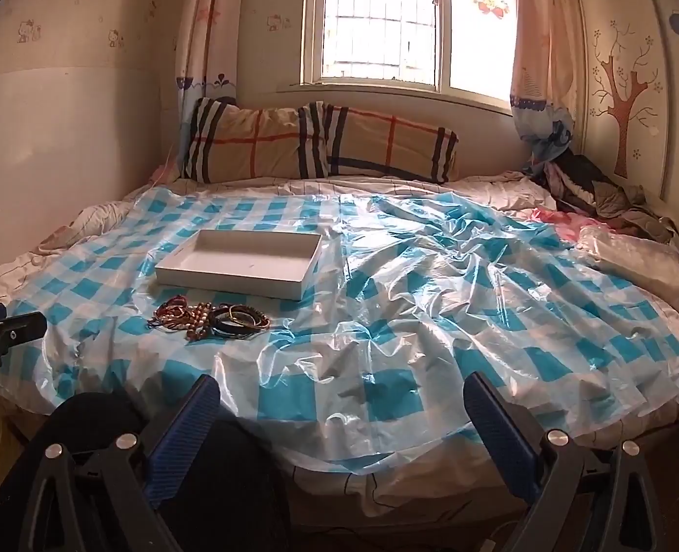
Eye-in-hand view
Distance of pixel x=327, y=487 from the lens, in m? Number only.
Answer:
0.224
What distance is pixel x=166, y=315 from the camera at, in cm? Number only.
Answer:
36.9
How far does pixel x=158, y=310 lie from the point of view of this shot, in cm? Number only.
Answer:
38.0
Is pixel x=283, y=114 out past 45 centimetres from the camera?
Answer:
yep
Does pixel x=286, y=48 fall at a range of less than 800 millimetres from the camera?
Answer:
nope
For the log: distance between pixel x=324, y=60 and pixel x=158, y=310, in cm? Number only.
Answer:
144.0
